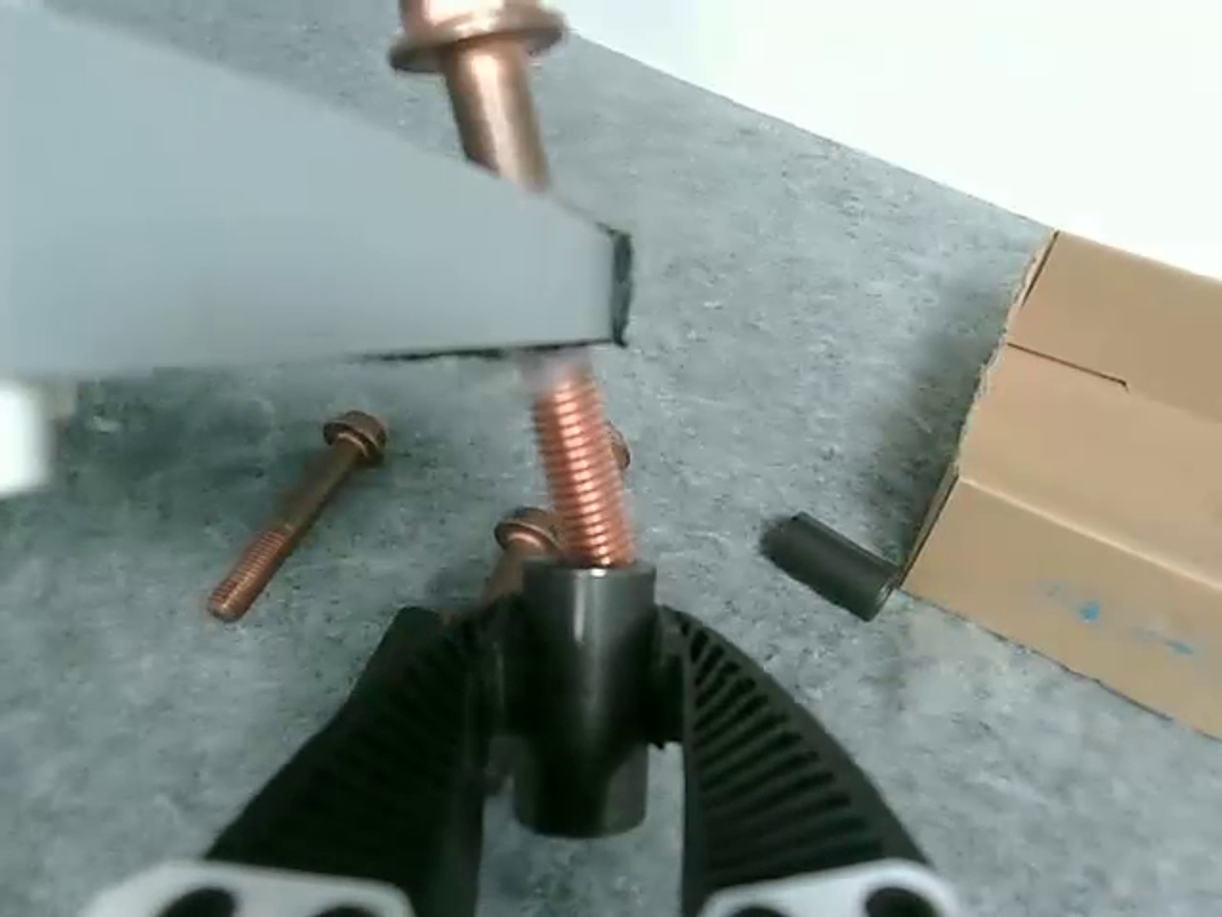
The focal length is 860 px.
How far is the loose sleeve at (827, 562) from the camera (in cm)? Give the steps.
Real size ≈ 1.8 cm
Opposite edges: (814, 588), (843, 535)
Size in pixels = √((843 - 814)² + (588 - 535)²) = 60 px
Distance from the camera = focal length · real size / size in pixels = 860 · 1.8 / 60 = 25.8 cm
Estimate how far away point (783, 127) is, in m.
0.48
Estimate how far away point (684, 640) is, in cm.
12.0
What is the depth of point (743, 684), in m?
0.11
